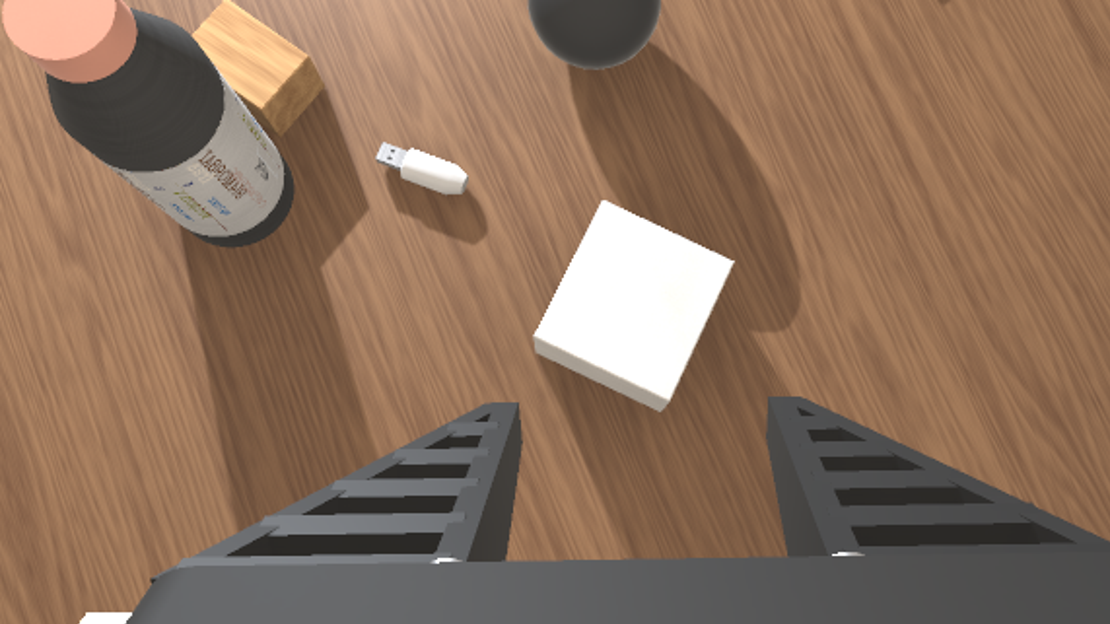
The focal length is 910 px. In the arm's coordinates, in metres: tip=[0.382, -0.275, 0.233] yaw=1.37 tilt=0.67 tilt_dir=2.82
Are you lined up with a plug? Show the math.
Plug: pixel (424, 170)
Spot straight below the gripper: (587, 491)
Error right in the picture ≈ -0.068 m
Error up in the picture ≈ 0.134 m
Picture right, in the arm's axes = (cos(yaw), sin(yaw)) = (cos(1.37), sin(1.37)) = (0.199, 0.980)
Picture up, in the arm's axes = (-sin(yaw), cos(yaw)) = (-0.980, 0.199)
Move = error right × picture right + error up × picture up = -0.068 × (0.199, 0.980) + 0.134 × (-0.980, 0.199) = (-0.145, -0.040) m
New position = tip + move = (0.382, -0.275) + (-0.145, -0.040) = (0.237, -0.315) m
Length of the move = √((-0.145)² + (-0.040)²) = 0.150 m
Lined up (within 0.02 m)? 0.150 ≥ 0.02, so no
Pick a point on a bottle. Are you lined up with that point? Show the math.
Bottle: pixel (156, 115)
Spot straight below the gripper: (587, 491)
Error right in the picture ≈ -0.135 m
Error up in the picture ≈ 0.113 m
Picture right, in the arm's axes = (cos(yaw), sin(yaw)) = (cos(1.37), sin(1.37)) = (0.199, 0.980)
Picture up, in the arm's axes = (-sin(yaw), cos(yaw)) = (-0.980, 0.199)
Move = error right × picture right + error up × picture up = -0.135 × (0.199, 0.980) + 0.113 × (-0.980, 0.199) = (-0.138, -0.110) m
New position = tip + move = (0.382, -0.275) + (-0.138, -0.110) = (0.244, -0.385) m
Length of the move = √((-0.138)² + (-0.110)²) = 0.176 m
Lined up (within 0.02 m)? 0.176 ≥ 0.02, so no
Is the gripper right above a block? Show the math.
Block: pixel (632, 306)
Spot straight below the gripper: (587, 491)
Error right in the picture ≈ 0.017 m
Error up in the picture ≈ 0.070 m
Picture right, in the arm's axes = (cos(yaw), sin(yaw)) = (cos(1.37), sin(1.37)) = (0.199, 0.980)
Picture up, in the arm's axes = (-sin(yaw), cos(yaw)) = (-0.980, 0.199)
Move = error right × picture right + error up × picture up = 0.017 × (0.199, 0.980) + 0.070 × (-0.980, 0.199) = (-0.065, 0.031) m
New position = tip + move = (0.382, -0.275) + (-0.065, 0.031) = (0.317, -0.244) m
Length of the move = √((-0.065)² + 0.031²) = 0.072 m
Lined up (within 0.02 m)? 0.072 ≥ 0.02, so no
